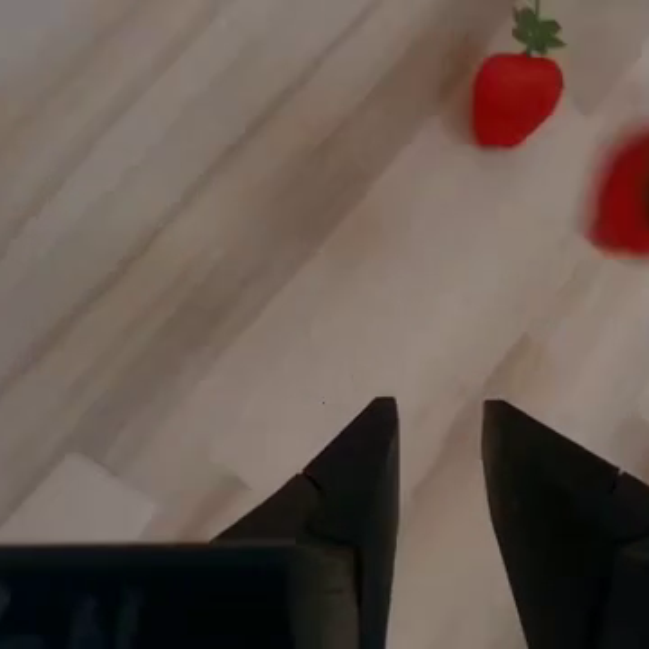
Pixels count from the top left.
[INFO] Euclidean distance to the red strawberry at [520, 78] from fingertips: 20 centimetres
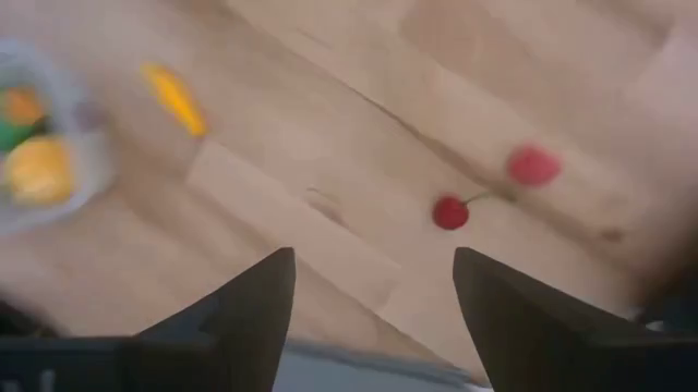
[INFO] Euclidean distance to the red cherry at [449, 213] from fingertips: 16 centimetres
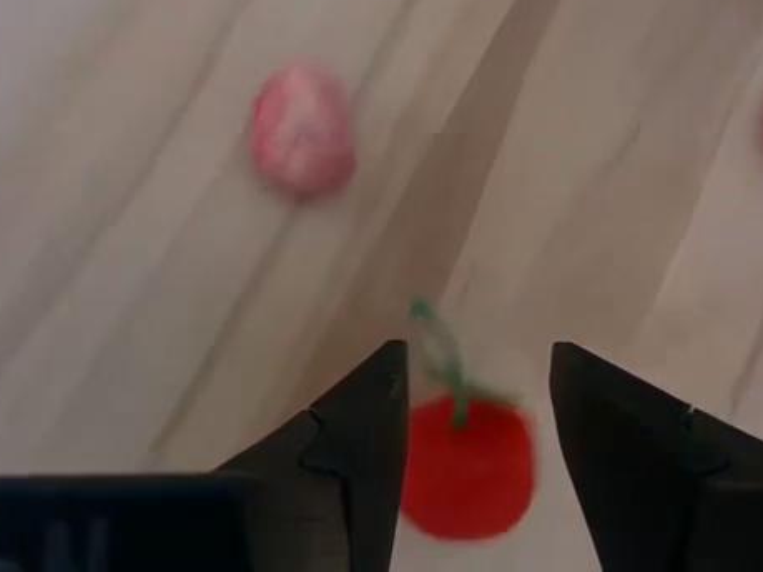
[INFO] Euclidean distance to the red cherry at [469, 466] from fingertips: 3 centimetres
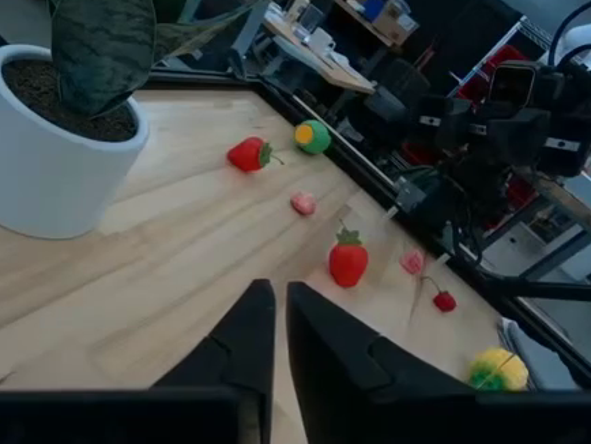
[INFO] Euclidean distance to the red strawberry at [349, 256] from fingertips: 35 centimetres
